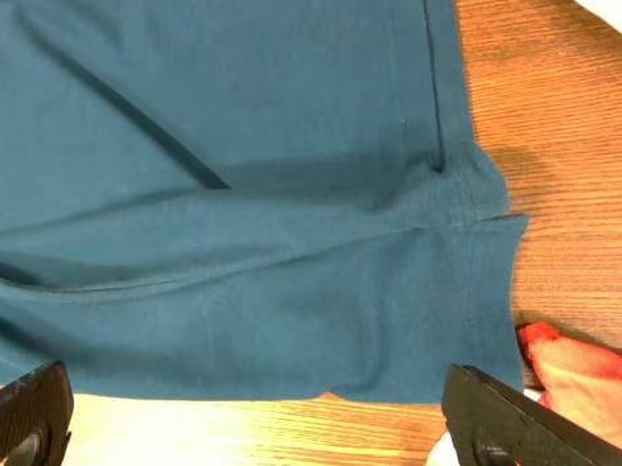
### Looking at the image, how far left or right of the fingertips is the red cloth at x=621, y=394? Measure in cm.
Right by 17.2 centimetres

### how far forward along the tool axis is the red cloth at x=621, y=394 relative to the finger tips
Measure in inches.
3.3 inches

